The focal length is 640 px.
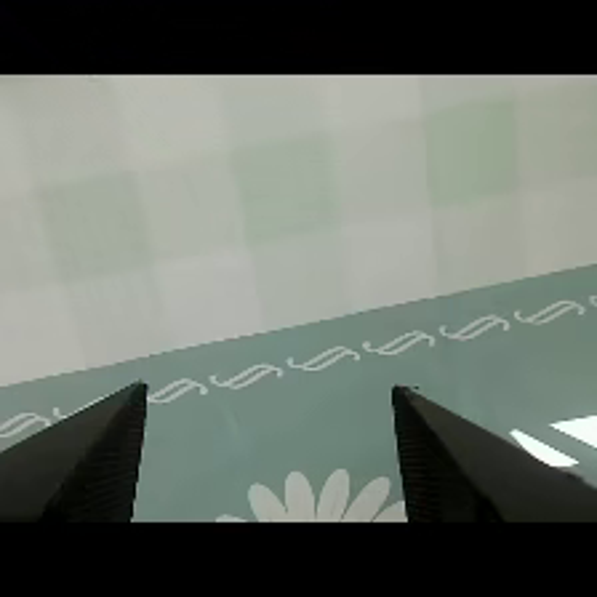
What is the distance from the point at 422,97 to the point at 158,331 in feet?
0.472

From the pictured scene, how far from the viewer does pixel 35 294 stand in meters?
0.262

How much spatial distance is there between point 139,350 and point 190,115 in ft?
0.326

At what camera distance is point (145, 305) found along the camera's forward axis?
0.268 m

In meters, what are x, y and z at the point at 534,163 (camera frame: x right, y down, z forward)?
(0.106, -0.060, 0.265)

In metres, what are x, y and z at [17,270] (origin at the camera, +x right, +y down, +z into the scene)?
(-0.105, -0.015, 0.259)

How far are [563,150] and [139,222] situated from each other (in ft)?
0.579

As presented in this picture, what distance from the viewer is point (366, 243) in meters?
0.269

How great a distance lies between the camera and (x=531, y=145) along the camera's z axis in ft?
0.862

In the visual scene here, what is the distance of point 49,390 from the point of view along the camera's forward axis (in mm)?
275

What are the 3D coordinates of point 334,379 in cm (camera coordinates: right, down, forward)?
(2.5, 3.2, 28.6)

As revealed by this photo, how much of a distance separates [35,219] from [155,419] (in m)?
0.099

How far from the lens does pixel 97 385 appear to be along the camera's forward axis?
276 mm

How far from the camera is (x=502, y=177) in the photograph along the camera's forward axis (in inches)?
10.46

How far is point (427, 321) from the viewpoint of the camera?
0.925 feet

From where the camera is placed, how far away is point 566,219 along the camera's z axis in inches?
10.79

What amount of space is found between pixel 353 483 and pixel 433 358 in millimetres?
71
